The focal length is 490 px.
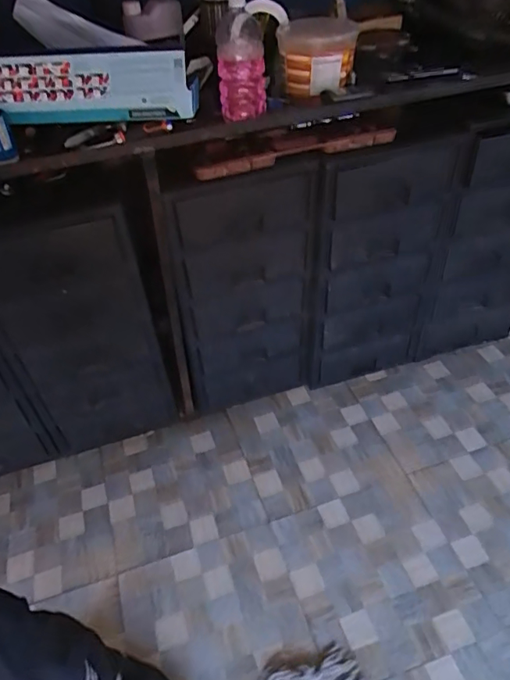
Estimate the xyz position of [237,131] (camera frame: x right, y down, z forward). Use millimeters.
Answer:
(-35, -412, 970)

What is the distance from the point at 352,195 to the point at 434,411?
71.4 centimetres

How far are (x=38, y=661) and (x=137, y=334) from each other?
703 mm

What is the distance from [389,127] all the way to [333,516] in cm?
94.0

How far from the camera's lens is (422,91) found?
101.1 cm

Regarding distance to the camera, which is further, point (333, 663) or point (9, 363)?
point (9, 363)

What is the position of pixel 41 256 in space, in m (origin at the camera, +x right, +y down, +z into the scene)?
(-0.453, -0.177, 1.029)

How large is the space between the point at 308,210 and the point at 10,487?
1119 mm

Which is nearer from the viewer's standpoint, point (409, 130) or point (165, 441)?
point (409, 130)

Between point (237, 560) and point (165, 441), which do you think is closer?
point (237, 560)

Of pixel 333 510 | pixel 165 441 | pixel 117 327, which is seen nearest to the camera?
pixel 117 327

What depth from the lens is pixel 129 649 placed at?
1061mm

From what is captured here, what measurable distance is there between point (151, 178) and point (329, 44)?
441 mm

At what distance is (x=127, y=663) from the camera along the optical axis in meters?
0.998

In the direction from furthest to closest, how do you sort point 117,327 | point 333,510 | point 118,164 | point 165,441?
1. point 165,441
2. point 333,510
3. point 117,327
4. point 118,164

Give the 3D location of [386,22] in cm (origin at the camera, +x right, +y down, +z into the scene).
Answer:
(31.7, -76.6, 119.1)

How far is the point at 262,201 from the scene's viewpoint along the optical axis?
3.566 ft

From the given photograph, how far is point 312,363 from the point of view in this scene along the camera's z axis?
1510 millimetres

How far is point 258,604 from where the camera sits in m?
1.142

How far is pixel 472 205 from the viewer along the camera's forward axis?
50.42 inches

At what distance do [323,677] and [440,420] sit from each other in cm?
73.4

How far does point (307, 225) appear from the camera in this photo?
115.7 centimetres

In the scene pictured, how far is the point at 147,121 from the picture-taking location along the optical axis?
2.959 ft
